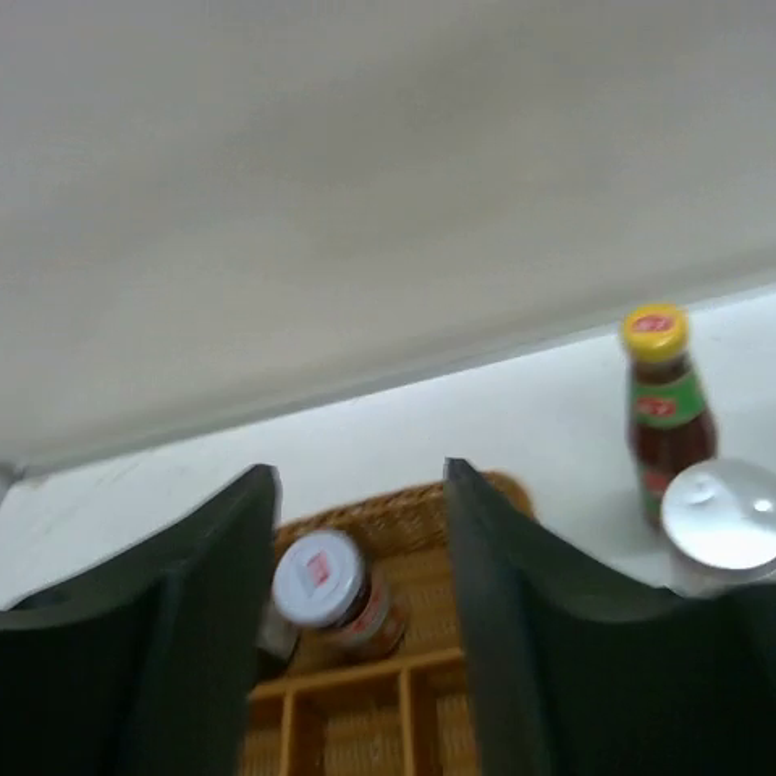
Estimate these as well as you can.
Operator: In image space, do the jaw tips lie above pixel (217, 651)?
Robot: Yes.
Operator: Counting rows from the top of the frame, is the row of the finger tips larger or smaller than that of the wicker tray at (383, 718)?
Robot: Smaller.
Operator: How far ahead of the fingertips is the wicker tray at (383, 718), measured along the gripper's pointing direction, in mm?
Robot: About 28 millimetres.
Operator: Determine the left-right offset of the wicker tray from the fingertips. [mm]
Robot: Right by 7 millimetres.
